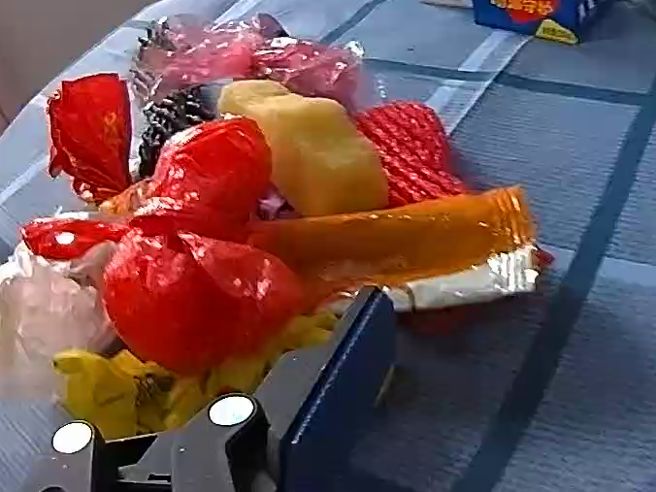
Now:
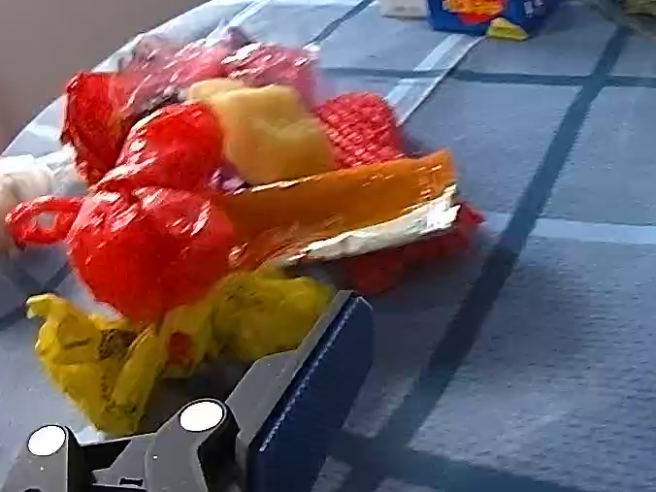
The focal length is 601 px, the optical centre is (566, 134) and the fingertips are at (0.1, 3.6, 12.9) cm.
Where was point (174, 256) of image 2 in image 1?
[230, 317]
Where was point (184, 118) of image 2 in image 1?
[228, 139]
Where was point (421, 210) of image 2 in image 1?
[496, 263]
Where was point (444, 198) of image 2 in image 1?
[522, 253]
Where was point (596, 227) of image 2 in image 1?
out of view
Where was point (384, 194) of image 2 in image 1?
[452, 239]
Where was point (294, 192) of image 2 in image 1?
[350, 228]
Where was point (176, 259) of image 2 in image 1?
[233, 321]
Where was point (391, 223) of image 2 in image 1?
[463, 275]
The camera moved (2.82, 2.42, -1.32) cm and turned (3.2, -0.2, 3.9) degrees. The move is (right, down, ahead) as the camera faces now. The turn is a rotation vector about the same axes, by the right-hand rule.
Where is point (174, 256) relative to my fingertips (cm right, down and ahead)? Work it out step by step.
Match in image 1: (230, 317)
Lens distortion: too large to triangulate
Depth ≈ 13.8 cm
Right of the camera ≈ -10.9 cm
Down from the camera ≈ 3.4 cm
From the fingertips = (right, down, depth) - fingertips = (-10.9, 3.4, 13.8) - (0.1, 3.6, 12.9) = (-11.0, -0.2, 0.9) cm
Between the fingers? no
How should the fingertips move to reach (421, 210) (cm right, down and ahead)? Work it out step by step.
Match in image 1: (496, 263)
Lens distortion: small
With the camera's turn undone = (496, 263) rotated by (-3.2, 0.2, -3.9) degrees = (507, 303)
Shift in y = 303 - 210 = 93 px
Pixels from centre = 303 - 134 = 169 px
Depth = (focal length * move down - pixels from centre * move ahead) / shift = (601 * 2.42 - 169 * (-1.32)) / 93 = (1454.42 - (-223.08)) / 93 = 1677.5 / 93 = 18.0 cm
Right of the camera = (x - centre x) * depth / focal length = (421 - 566) * 18.0 / 601 = -4.3 cm
Down from the camera = (y - centre y) * depth / focal length = (210 - 134) * 18.0 / 601 = 2.3 cm
From the fingertips = (right, down, depth) - fingertips = (-4.3, 2.3, 18.0) - (0.1, 3.6, 12.9) = (-4.4, -1.3, 5.1) cm
Between the fingers? no
